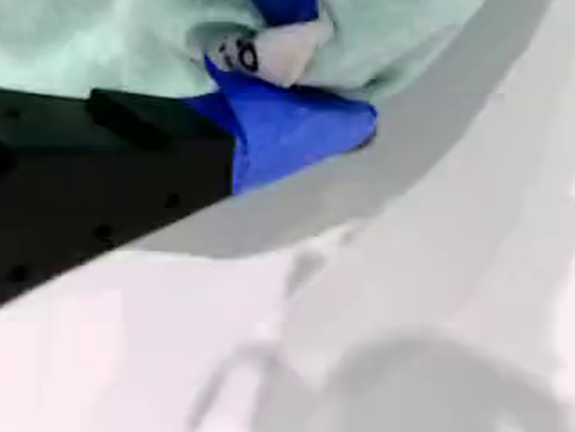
the point at 432,368 z distance from camera: 6in
nearer to lens (the point at 366,325 / the point at 138,291): The point at 366,325
which nearer the point at 266,384 vs the point at 448,316: The point at 448,316
the point at 253,216 depth from viewpoint: 7in
